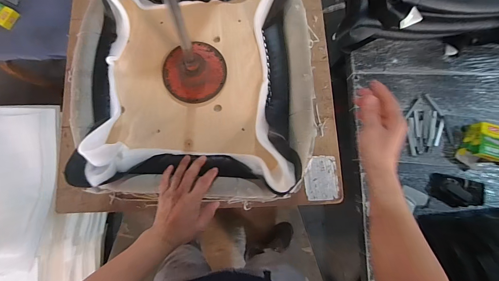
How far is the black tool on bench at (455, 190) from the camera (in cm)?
89.7
